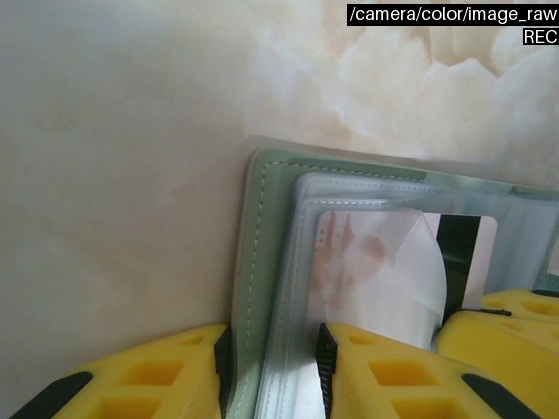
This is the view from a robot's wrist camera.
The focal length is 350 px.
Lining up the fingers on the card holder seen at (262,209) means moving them 4 mm left and 36 mm up.
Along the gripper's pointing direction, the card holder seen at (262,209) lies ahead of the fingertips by 5 mm.
